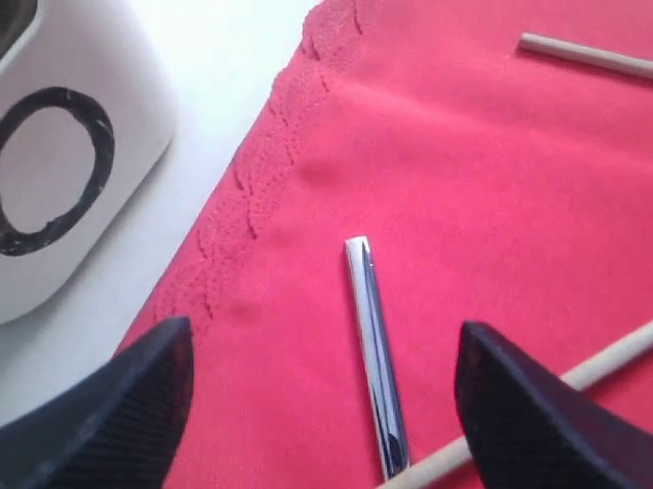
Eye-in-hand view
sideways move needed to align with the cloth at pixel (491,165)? 6.6 centimeters right
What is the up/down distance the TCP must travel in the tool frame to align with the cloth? 2.1 centimeters up
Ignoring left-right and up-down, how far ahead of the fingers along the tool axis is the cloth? 10.0 centimeters
